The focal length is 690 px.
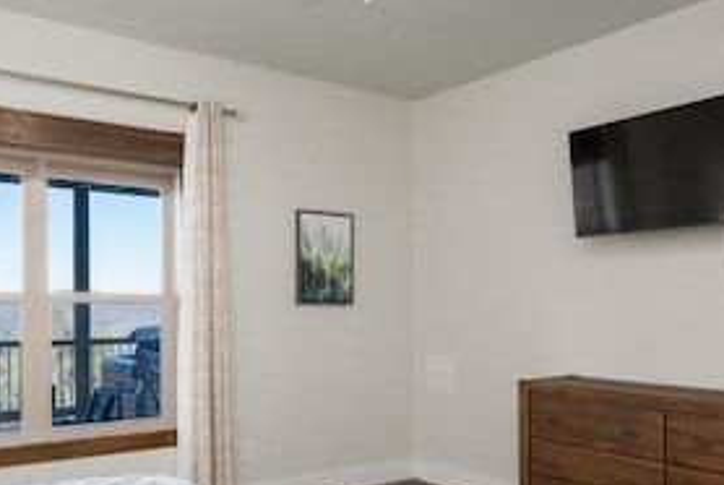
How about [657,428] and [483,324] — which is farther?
[483,324]

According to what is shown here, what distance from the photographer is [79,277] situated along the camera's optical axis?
3.79m

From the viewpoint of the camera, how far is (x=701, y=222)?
3.48 metres

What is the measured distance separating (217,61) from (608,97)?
2211mm

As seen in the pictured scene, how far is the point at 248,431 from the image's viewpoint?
13.4 ft

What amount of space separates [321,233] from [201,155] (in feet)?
3.29

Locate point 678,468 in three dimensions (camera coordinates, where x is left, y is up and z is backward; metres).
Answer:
(-1.32, -0.98, -3.11)

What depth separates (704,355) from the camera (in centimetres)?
364

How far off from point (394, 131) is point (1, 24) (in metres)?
2.66

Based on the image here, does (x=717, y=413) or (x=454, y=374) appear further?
(x=454, y=374)

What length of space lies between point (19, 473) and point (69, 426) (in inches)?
18.2

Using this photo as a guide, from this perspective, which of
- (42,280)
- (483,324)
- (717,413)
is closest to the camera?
(717,413)

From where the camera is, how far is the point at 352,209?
15.6 ft

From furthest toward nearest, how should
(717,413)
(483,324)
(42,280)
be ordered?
1. (483,324)
2. (42,280)
3. (717,413)

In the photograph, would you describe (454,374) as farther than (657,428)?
Yes

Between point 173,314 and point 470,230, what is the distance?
2026 millimetres

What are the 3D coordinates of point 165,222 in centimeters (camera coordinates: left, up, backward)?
(122, 11, -412)

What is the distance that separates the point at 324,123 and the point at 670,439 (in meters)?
2.72

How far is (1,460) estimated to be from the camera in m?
3.17

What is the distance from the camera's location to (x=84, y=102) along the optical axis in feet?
11.9

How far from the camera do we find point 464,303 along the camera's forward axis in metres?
4.73

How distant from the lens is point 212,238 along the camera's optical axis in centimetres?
390

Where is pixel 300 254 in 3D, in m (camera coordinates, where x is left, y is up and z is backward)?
(0.42, -0.09, -4.42)
